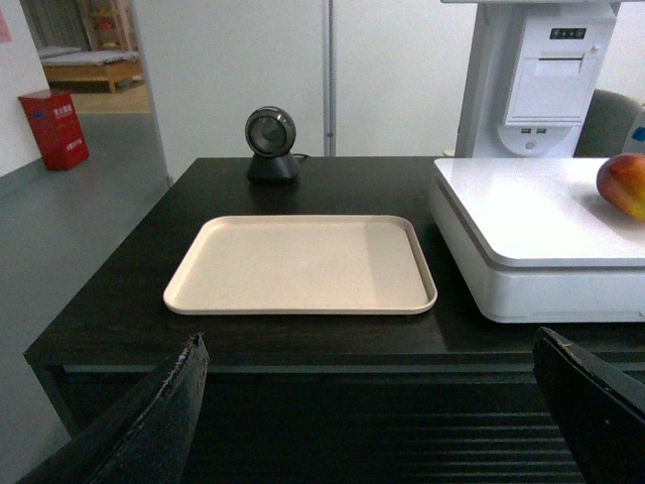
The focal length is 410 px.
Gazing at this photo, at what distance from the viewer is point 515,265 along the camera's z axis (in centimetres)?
36.5

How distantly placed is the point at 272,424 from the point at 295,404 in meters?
0.036

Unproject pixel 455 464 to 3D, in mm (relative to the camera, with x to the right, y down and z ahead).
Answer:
(137, 240, 448)

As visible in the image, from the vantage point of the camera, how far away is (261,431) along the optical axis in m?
0.422

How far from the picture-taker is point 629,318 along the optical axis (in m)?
0.385

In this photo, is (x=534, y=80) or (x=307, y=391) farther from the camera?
(x=534, y=80)

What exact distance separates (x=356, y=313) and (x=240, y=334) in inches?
4.75

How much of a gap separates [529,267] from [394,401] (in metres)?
0.184

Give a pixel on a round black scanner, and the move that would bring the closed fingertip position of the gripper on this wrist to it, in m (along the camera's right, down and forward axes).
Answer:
(270, 144), offset (-0.120, -0.212, 0.631)

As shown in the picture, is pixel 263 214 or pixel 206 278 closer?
pixel 206 278

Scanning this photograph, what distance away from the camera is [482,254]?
0.400 m

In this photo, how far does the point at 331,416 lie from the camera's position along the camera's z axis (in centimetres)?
41.3

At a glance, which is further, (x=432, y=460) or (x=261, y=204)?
(x=261, y=204)

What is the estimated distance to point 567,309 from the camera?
38.2 cm

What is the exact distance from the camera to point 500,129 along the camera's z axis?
0.638 metres

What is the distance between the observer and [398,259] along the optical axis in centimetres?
52.1

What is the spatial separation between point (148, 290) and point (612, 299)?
486mm

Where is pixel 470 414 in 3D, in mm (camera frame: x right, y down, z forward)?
(142, 171, 414)
